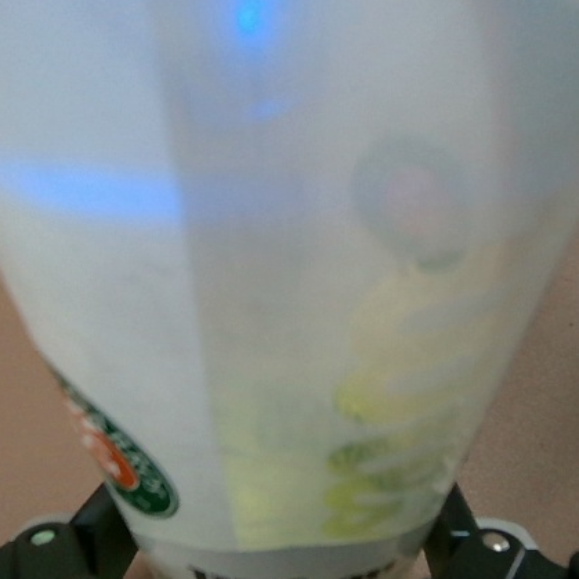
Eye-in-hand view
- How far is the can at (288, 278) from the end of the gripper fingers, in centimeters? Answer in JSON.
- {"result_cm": 12.0}
